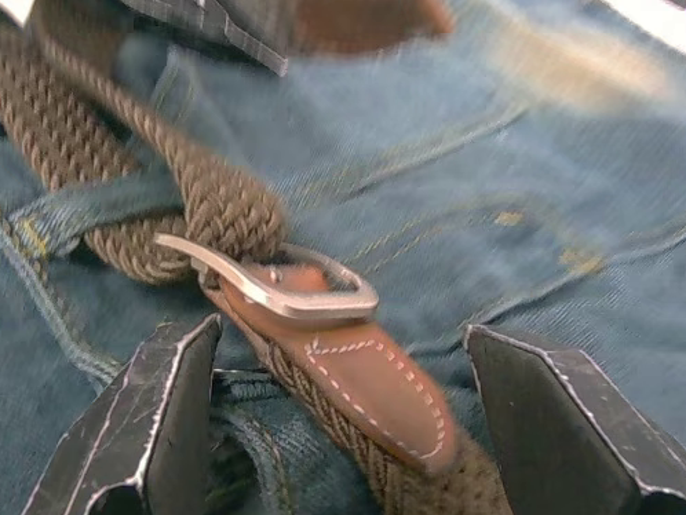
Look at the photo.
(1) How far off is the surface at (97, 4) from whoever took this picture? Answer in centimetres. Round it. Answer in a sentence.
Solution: The surface at (97, 4) has a depth from the camera of 14 cm.
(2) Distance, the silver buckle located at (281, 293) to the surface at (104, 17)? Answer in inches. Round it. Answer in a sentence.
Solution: The vector from the silver buckle located at (281, 293) to the surface at (104, 17) has a length of 4 in.
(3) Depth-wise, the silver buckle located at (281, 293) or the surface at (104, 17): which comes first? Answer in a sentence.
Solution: Of the silver buckle located at (281, 293) and the surface at (104, 17), nearest the camera position is the silver buckle located at (281, 293).
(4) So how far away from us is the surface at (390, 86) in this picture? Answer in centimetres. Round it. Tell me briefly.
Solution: The depth of the surface at (390, 86) is 24 cm.
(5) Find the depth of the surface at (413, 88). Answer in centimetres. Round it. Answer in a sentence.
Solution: The surface at (413, 88) appears at a camera distance of 25 cm.
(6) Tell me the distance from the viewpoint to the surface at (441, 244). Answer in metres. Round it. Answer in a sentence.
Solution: The distance from the camera to the surface at (441, 244) is 0.17 m.
